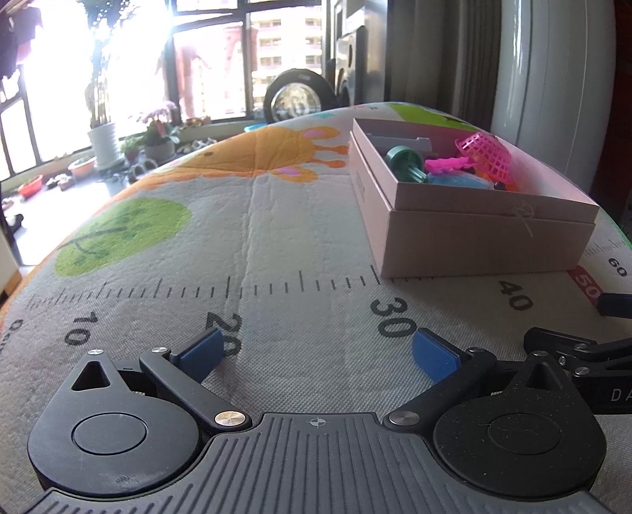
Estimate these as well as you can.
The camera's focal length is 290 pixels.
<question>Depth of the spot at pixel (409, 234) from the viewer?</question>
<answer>17.5 cm</answer>
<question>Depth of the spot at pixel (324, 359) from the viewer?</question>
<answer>14.9 cm</answer>
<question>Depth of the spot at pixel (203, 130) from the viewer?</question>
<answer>223.9 cm</answer>
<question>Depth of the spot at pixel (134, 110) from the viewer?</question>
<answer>208.3 cm</answer>
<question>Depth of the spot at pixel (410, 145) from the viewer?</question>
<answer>29.5 cm</answer>
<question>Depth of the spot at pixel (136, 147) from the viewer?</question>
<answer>201.9 cm</answer>
